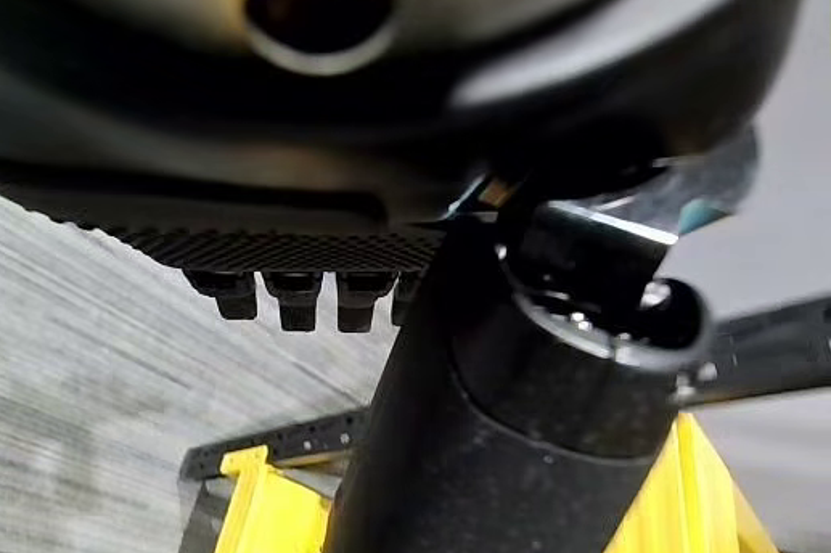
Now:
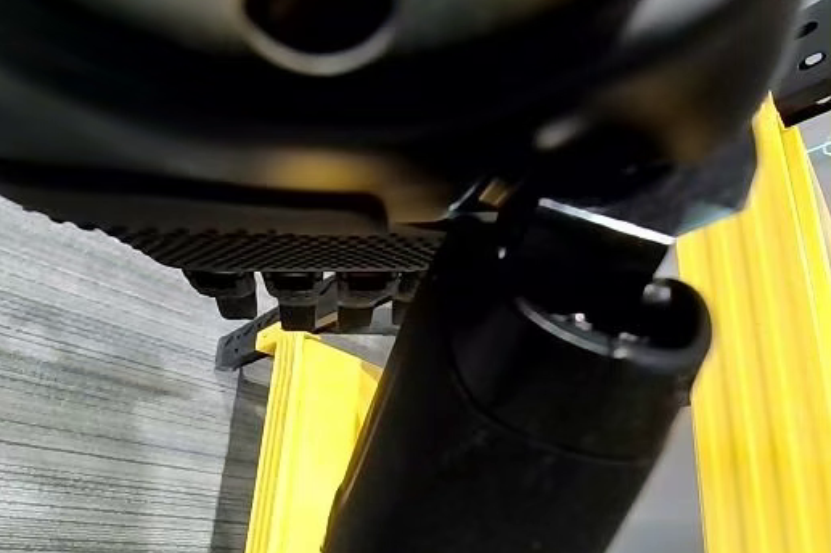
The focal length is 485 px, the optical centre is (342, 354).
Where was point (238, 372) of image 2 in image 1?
[201, 484]
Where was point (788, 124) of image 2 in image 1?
hidden
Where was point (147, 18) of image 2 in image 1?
on the gripper
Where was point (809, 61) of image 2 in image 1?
hidden
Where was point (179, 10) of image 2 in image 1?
on the gripper
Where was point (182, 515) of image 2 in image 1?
out of view
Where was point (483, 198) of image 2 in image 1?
on the gripper
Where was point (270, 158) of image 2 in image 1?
on the gripper
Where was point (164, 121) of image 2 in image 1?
on the gripper
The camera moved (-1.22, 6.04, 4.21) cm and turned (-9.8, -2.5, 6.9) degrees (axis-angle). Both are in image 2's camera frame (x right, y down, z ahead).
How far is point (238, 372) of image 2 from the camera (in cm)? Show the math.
In image 1: (201, 484)
Lens distortion: small
With the camera's turn undone = (201, 484) rotated by (9.8, 2.5, -6.9) degrees = (239, 411)
Shift in y = 411 − 372 = 39 px
Pixels from centre = 411 − 354 = 57 px
Depth = (focal length × move down − pixels from centre × move ahead) / shift = (485 × 6.04 − 57 × 4.21) / 39 = (2929.4 − 239.97) / 39 = 2689.43 / 39 = 69.0 cm
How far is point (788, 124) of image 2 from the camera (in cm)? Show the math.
In image 1: hidden, so can't triangulate
Depth ≈ 24.7 cm
